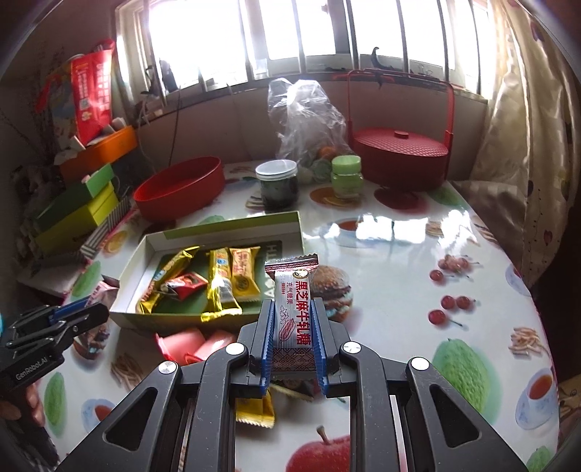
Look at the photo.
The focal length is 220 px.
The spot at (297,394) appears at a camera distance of 14.2 cm.
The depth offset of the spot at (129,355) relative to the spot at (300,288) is 6.5 cm.
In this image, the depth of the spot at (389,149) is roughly 34.8 cm.
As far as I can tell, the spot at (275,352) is 10.6 cm from the camera.
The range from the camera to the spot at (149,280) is 27.3 cm.
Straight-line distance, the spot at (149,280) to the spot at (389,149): 44.7 cm.
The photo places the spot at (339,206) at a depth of 35.3 cm.
